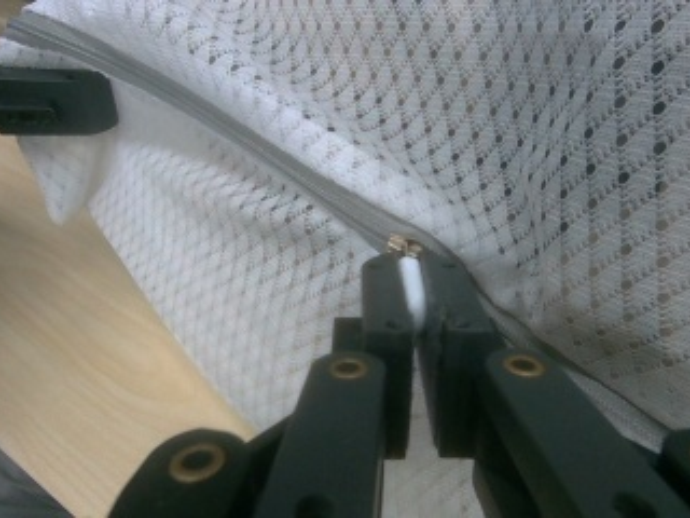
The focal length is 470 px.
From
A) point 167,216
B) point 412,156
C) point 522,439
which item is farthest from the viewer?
point 167,216

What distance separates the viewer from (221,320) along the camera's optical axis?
0.167 m

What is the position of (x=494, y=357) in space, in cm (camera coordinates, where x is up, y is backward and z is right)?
(-1.5, -6.9, 2.2)

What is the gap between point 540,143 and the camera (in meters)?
0.112

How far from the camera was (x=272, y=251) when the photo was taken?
0.504 ft

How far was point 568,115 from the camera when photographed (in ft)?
0.343

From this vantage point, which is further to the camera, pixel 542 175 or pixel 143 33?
pixel 143 33

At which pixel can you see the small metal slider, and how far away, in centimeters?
(404, 247), 11.4 centimeters

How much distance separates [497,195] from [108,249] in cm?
19.4

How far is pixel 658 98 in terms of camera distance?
9.0cm

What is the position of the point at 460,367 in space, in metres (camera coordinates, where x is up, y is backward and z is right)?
(-0.017, -0.073, 0.018)

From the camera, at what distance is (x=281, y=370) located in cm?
15.3

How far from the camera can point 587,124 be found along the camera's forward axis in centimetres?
10.1

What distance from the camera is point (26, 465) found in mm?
204

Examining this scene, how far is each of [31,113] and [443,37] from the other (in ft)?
0.441

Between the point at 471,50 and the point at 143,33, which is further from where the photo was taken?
the point at 143,33

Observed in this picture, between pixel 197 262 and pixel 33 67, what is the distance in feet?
0.270

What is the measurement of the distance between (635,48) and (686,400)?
0.082 m
